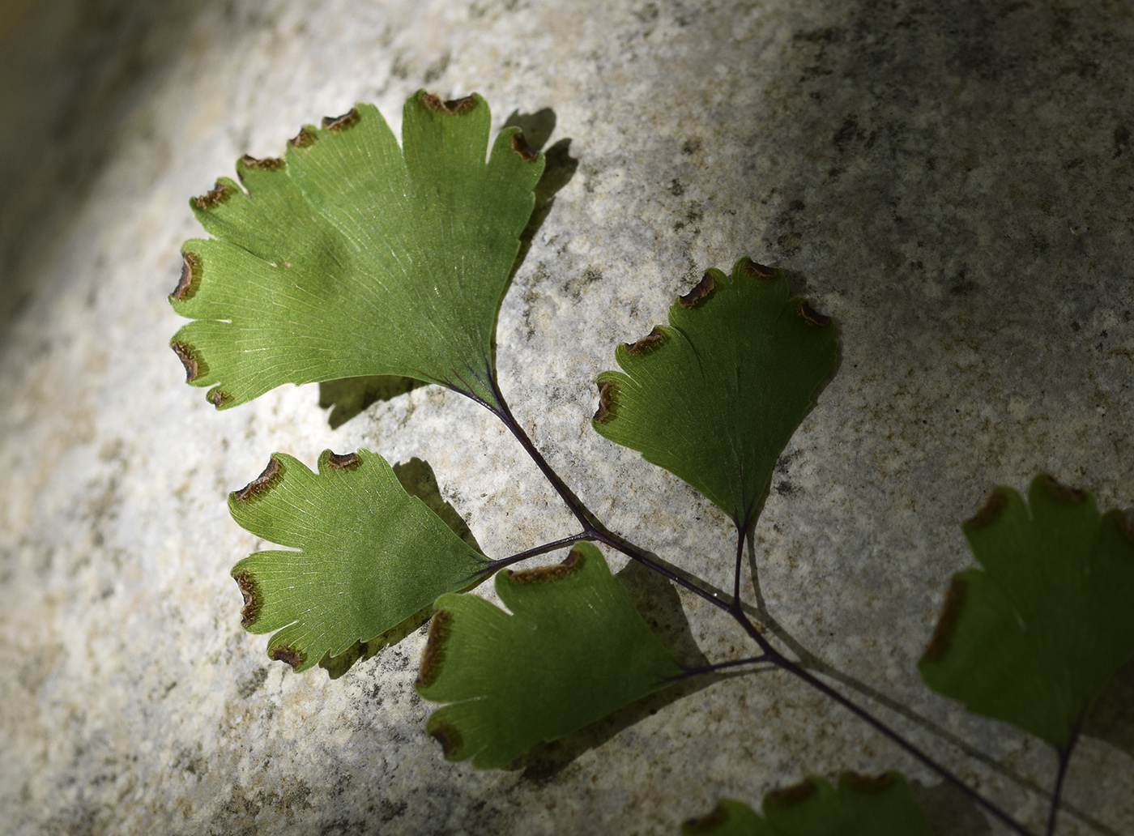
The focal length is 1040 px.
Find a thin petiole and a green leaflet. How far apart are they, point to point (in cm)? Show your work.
Thin petiole: pixel (527, 554), depth ~ 4.3 cm
Green leaflet: pixel (357, 255), depth ~ 4.7 cm
Offset in the image plane ~ 1.5 cm
Depth offset = 4.7 - 4.3 = 0.4 cm
Straight-line distance = sqrt(offset in the image plane**2 + depth offset**2) = sqrt(1.5**2 + 0.4**2) = 1.6 cm
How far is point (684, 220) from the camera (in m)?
0.047
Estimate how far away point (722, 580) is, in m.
0.043
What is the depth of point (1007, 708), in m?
0.036
